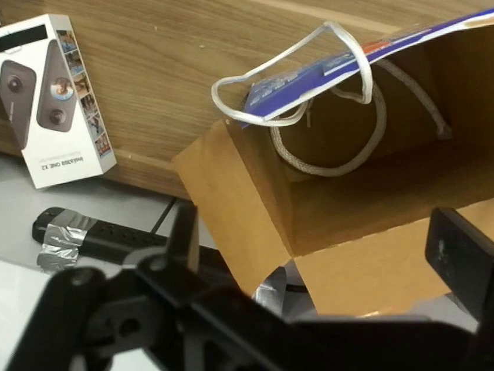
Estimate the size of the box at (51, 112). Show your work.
True span ≈ 22.4 cm
Endpoints: (21, 22), (74, 179)
Span in pixels = √((74 − 21)² + (179 − 22)²) = 166 px
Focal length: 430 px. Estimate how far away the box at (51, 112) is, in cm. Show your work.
Distance from the camera = focal length × true span ÷ span in pixels = 430 × 22.4 ÷ 166 = 58.0 cm
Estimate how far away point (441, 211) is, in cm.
14.8
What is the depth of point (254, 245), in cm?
41.9
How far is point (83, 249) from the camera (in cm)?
51.5
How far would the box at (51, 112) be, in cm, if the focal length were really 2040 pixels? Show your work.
Distance from the camera = focal length × true span ÷ span in pixels = 2040 × 22.4 ÷ 166 = 275.3 cm
